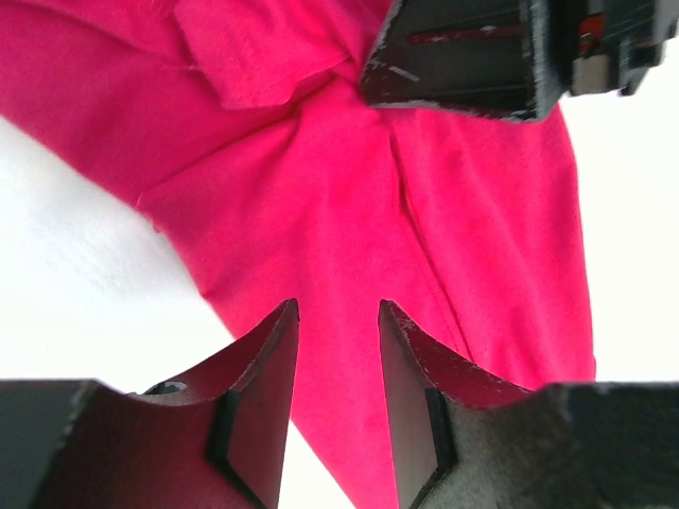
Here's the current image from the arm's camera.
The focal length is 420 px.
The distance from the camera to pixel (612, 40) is 9.7 centimetres.
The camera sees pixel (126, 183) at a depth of 17.4 centimetres.
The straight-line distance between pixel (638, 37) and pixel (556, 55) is 1.9 centimetres.
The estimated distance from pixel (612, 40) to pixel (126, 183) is 17.4 centimetres.
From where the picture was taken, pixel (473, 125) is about 20.3 centimetres away.
